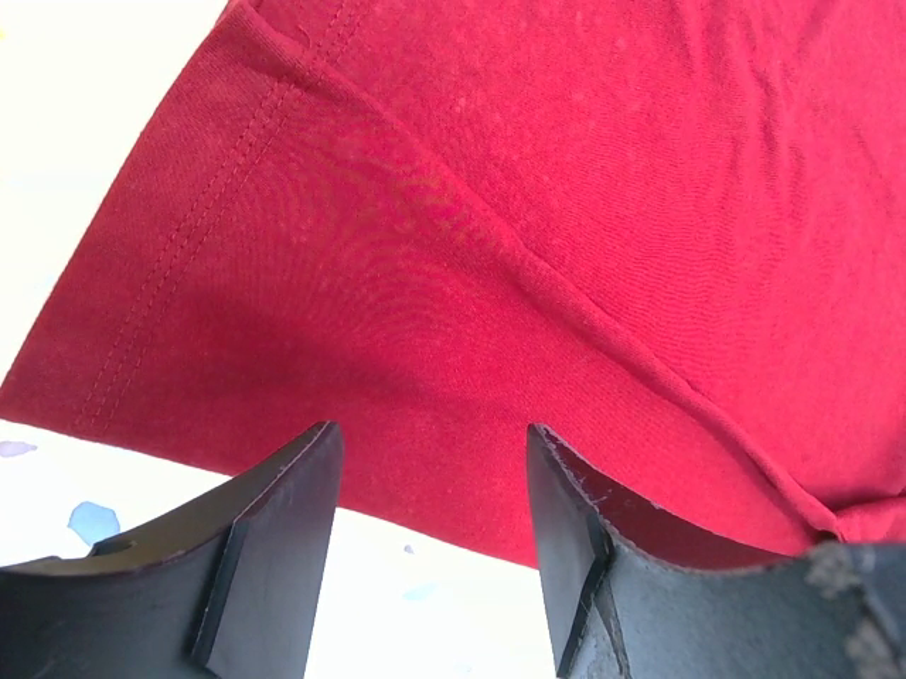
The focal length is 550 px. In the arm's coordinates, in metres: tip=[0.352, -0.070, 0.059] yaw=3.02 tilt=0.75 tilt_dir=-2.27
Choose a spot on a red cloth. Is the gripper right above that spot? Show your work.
Red cloth: at (439, 227)
Where the gripper would land: (373, 387)
Gap right in the picture ≈ 0.025 m
Gap up in the picture ≈ 0.053 m
Picture right, in the arm's axes = (cos(yaw), sin(yaw)) = (cos(3.02), sin(3.02)) = (-0.993, 0.121)
Picture up, in the arm's axes = (-sin(yaw), cos(yaw)) = (-0.121, -0.993)
Move = gap right × picture right + gap up × picture up = 0.025 × (-0.993, 0.121) + 0.053 × (-0.121, -0.993) = (-0.031, -0.050) m
Goal = tip + move = (0.352, -0.070) + (-0.031, -0.050) = (0.321, -0.120) m
Distance to move = √((-0.031)² + (-0.050)²) = 0.059 m
Lined up (within 0.02 m)? 0.059 ≥ 0.02, so no
